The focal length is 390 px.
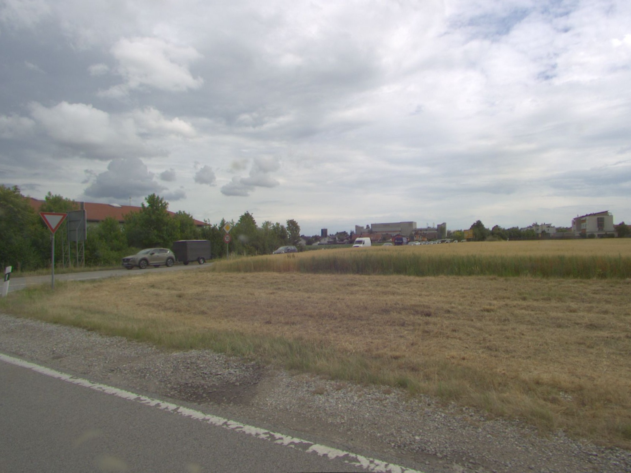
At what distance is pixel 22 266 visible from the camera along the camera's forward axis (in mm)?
34151

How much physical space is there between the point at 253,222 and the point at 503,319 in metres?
59.2

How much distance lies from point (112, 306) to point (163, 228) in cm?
4004

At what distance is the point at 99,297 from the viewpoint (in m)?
12.8

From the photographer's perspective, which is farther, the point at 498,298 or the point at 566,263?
the point at 566,263

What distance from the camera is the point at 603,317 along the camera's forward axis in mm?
7867

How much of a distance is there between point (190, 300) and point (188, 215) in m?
45.0

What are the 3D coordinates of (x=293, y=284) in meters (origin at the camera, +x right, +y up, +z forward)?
(-0.88, -1.86, 15.70)

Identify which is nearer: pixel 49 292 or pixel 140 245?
pixel 49 292

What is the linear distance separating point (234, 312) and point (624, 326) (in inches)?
321

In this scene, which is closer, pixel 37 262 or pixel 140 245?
pixel 37 262

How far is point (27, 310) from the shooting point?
384 inches

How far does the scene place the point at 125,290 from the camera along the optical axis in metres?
14.3

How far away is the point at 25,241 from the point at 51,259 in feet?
8.31

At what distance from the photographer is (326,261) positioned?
2125 centimetres

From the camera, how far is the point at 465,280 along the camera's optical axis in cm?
1504

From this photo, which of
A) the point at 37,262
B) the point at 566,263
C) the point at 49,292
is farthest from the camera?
the point at 37,262

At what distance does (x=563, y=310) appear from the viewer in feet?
29.1

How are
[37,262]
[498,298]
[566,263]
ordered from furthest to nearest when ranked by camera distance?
1. [37,262]
2. [566,263]
3. [498,298]

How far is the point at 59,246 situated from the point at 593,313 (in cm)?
4091

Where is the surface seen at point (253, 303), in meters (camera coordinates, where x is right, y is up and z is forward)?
(-1.72, -1.79, 10.83)

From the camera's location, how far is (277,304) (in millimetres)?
10683

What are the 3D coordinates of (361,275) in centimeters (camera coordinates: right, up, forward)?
(224, -183, 1873)
